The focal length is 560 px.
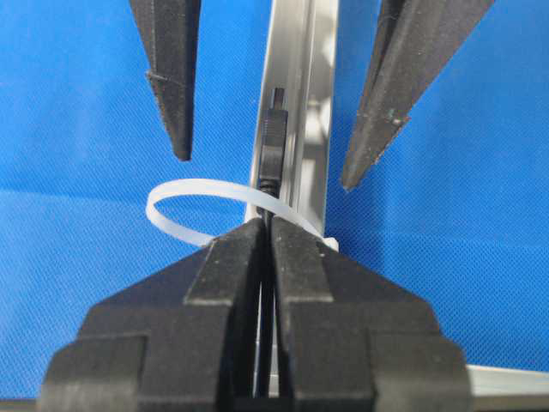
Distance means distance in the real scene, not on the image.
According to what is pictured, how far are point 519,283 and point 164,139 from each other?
0.163 metres

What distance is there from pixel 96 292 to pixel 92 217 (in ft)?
0.107

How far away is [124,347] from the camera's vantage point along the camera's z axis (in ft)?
0.242

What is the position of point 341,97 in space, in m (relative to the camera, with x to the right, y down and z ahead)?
(0.033, -0.055, 0.264)

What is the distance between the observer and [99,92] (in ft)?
0.849

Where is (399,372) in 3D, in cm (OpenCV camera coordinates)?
(1.6, 2.0, 7.0)

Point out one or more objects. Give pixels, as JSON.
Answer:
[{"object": "plug", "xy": [273, 146]}]

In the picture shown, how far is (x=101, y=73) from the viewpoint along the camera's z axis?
0.863 ft

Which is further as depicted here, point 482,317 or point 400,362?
point 482,317

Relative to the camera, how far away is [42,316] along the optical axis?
214 millimetres

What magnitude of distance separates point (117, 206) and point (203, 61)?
84mm

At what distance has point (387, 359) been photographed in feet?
0.237

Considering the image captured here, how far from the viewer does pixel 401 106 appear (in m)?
0.113

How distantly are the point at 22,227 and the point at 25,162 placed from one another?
0.031 m

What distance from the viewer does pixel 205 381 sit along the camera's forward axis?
0.069 meters

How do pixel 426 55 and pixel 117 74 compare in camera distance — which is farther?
pixel 117 74

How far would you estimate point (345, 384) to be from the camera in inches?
2.73
